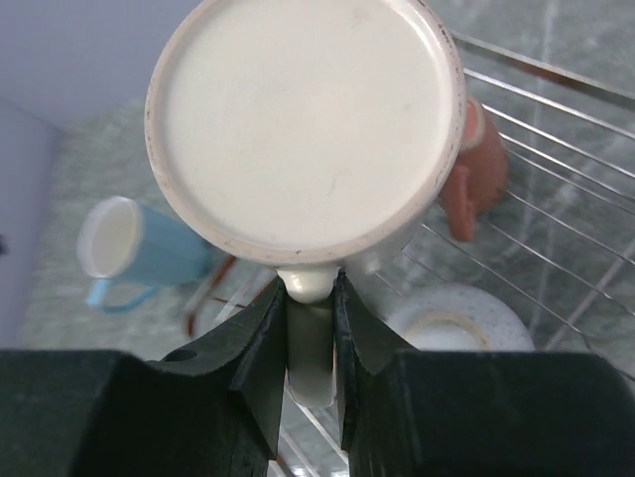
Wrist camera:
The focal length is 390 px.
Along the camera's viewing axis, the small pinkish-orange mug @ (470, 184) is 274 millimeters out.
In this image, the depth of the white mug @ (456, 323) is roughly 224 millimeters.
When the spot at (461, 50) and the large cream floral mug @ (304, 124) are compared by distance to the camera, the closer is the large cream floral mug @ (304, 124).
